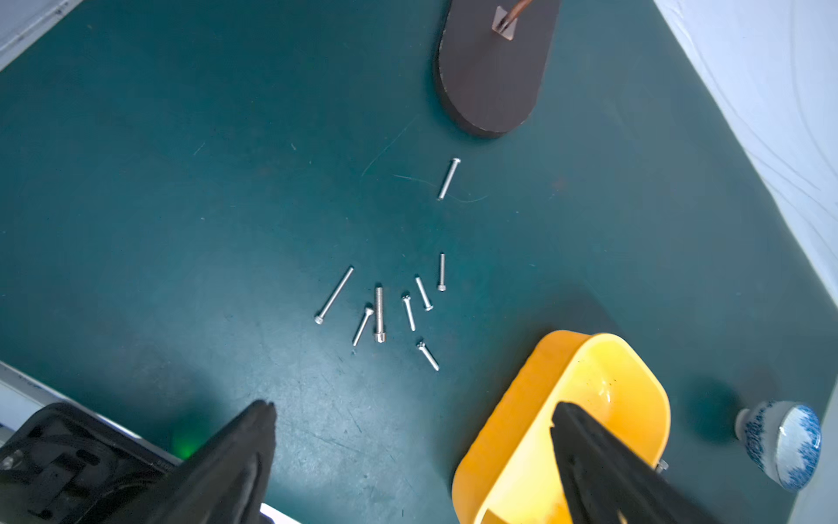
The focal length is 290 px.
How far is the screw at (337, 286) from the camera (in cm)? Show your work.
Real size ≈ 5.6 cm
Edge pixels: (317, 322), (350, 266)
Size in the image = √((350 − 317)² + (322 − 266)²) = 65 px
Depth = focal length × real size ÷ size in the image = 290 × 5.6 ÷ 65 = 25.0 cm
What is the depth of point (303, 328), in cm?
26.1
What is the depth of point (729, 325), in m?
0.43
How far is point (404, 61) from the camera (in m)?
0.29
